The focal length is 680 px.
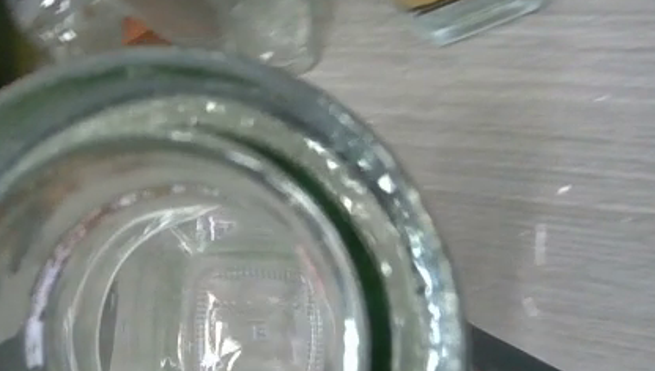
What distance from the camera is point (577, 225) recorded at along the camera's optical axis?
0.29m

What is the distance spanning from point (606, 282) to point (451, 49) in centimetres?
12.5

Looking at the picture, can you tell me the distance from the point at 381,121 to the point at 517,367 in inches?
9.84

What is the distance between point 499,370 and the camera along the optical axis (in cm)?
9.1

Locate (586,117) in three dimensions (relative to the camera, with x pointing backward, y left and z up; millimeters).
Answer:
(-301, -108, 29)

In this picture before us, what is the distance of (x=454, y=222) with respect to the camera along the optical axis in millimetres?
313

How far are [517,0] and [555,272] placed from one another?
11.8 cm

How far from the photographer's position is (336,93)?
350 mm

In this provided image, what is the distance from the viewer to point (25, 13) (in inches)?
14.68

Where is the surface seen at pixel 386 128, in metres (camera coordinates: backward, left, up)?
(-0.335, -0.027, 0.028)

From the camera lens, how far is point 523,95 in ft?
1.03

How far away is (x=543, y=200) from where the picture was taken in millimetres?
301

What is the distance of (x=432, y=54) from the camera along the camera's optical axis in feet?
1.09

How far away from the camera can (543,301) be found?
292 mm

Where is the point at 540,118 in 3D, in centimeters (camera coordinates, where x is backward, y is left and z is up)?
(-30.8, -9.1, 2.9)
